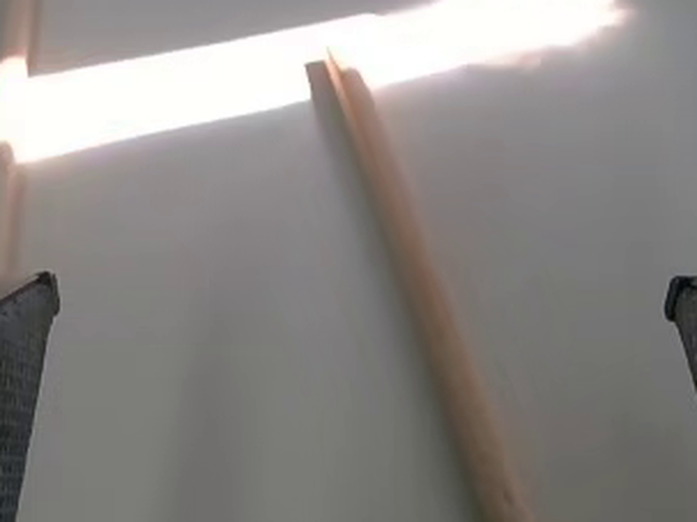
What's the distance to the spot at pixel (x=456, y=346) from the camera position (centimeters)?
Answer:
18.0
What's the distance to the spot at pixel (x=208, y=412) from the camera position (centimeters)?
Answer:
16.6
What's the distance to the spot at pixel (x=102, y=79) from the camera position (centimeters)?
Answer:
21.8
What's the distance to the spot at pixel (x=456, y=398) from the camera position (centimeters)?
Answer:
17.2
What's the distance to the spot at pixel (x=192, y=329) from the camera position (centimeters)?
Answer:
17.6
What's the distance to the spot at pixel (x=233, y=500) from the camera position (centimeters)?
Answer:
15.7
